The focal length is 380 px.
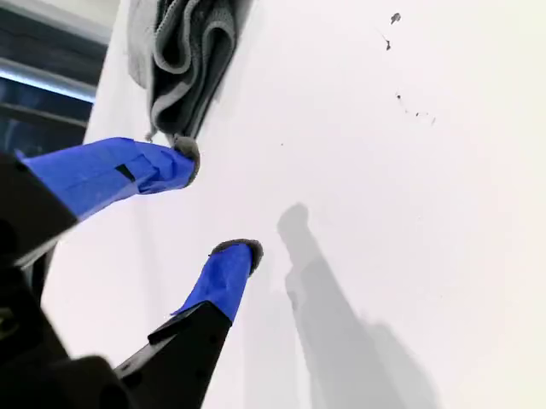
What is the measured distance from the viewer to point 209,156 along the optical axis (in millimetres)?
216

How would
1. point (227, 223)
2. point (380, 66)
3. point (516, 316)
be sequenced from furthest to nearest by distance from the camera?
1. point (227, 223)
2. point (380, 66)
3. point (516, 316)

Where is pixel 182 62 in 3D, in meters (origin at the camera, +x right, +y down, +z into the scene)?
(-0.054, -0.081, 0.221)

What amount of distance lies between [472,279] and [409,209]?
2.6 centimetres

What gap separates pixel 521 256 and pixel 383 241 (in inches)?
1.46

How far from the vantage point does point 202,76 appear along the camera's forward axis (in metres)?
0.227

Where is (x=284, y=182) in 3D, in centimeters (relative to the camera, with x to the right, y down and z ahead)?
(0.3, -0.9, 15.9)

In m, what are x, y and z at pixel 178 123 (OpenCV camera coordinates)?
(-0.062, -0.052, 0.245)

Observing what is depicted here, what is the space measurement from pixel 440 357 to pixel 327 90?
98 millimetres

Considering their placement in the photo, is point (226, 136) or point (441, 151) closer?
point (441, 151)

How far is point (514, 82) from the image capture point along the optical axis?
0.304 feet

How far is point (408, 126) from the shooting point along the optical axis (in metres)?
0.115

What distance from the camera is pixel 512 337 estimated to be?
0.085 m

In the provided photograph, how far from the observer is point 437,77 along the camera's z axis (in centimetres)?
11.0

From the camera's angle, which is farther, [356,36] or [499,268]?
[356,36]

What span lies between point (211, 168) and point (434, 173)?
0.436ft

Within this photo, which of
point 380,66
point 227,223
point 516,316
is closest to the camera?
point 516,316

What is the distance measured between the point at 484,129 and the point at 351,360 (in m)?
0.075

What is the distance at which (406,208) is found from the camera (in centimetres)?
11.1

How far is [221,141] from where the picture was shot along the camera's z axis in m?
0.207

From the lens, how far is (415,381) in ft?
0.330

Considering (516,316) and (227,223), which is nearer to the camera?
(516,316)

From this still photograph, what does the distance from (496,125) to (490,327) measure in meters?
0.048
